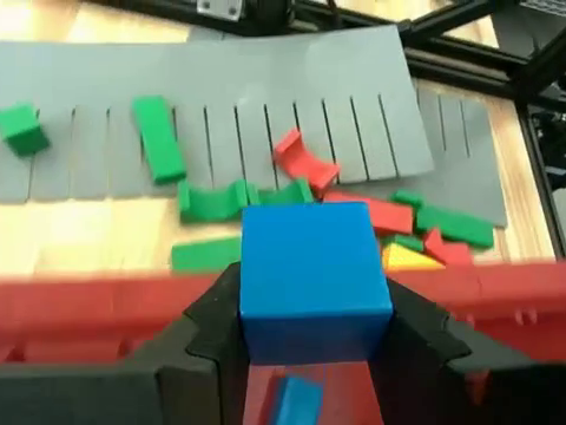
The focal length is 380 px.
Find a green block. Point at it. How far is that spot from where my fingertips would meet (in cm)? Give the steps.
Where the fingertips would meet: pixel (305, 283), depth ≈ 11.0 cm
Green block: pixel (150, 106), depth ≈ 37.7 cm
Forward = object depth − fingertip depth = 37.7 − 11.0 = 26.7 cm
Right of the fingertips ≈ -12.8 cm
Down from the fingertips ≈ -12.7 cm
Distance = √(forward² + right² + down²) = √(26.7² + (-12.8)² + (-12.7)²) = 32.2 cm
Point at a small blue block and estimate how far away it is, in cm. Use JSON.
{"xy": [298, 393], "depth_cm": 28.1}
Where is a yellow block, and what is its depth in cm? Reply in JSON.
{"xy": [406, 255], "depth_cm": 34.8}
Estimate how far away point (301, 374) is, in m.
0.30
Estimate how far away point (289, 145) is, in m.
0.38
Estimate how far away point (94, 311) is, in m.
0.12
